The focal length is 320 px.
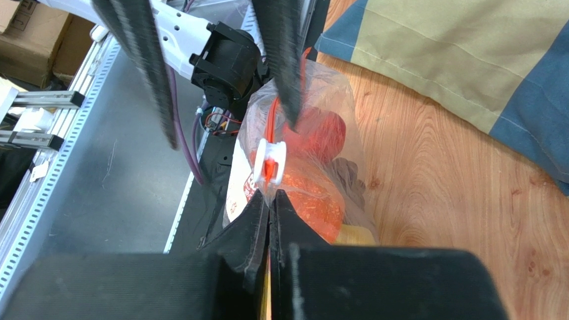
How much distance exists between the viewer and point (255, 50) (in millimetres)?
406

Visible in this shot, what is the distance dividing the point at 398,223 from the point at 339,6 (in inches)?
14.49

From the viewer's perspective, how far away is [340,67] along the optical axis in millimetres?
482

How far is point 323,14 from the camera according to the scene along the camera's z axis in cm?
54.7

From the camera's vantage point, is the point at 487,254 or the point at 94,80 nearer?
the point at 487,254

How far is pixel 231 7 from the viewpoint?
63.9 cm

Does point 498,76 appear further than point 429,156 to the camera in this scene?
No

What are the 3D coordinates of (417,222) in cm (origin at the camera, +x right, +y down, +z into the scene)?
(14.8, 6.9, 36.3)

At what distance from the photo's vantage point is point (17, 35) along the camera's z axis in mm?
919

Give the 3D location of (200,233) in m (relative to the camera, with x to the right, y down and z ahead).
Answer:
(-0.123, 0.107, 0.458)

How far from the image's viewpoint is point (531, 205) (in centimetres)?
33.1

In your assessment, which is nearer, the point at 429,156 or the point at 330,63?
the point at 429,156

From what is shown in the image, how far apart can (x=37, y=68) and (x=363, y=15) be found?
108.9cm

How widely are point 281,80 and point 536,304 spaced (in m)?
0.340

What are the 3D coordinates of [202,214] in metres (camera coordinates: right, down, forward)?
(-0.123, 0.081, 0.469)

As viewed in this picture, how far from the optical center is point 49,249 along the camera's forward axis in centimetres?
56.9

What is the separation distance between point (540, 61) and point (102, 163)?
0.669m

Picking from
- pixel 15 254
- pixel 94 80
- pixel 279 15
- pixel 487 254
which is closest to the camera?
pixel 279 15

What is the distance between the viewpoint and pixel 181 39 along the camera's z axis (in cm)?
36.7

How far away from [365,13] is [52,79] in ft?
3.668

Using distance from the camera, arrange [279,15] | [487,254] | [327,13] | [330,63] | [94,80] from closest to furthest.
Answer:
[279,15] < [487,254] < [330,63] < [327,13] < [94,80]

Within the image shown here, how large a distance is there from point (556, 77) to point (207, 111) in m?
0.450

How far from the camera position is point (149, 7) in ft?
0.278
